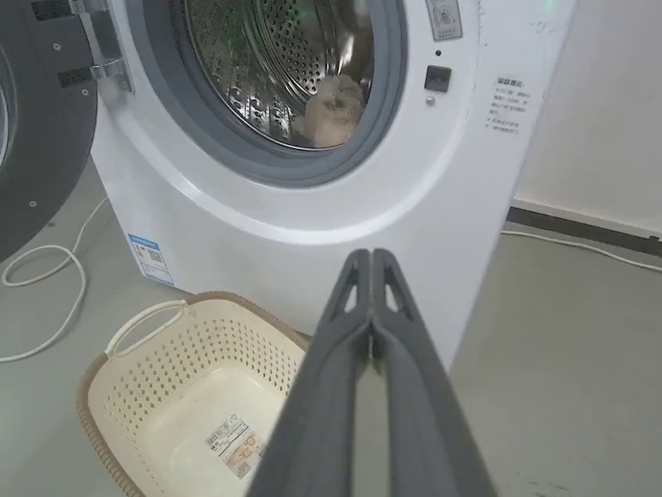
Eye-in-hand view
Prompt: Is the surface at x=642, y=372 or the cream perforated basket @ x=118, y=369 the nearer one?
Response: the cream perforated basket @ x=118, y=369

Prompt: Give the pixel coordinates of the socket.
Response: can't see any socket

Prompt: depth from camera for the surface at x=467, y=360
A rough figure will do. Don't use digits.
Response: sixty-eight centimetres

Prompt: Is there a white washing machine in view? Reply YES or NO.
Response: YES

